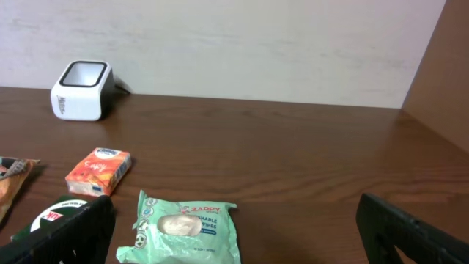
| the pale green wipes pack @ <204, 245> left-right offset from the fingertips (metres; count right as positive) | -0.028 |
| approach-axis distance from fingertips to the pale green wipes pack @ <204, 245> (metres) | 0.090 |
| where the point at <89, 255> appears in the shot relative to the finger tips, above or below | below |
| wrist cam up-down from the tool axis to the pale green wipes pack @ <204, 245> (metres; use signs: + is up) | -0.123 |
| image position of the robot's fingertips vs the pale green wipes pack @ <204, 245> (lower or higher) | higher |
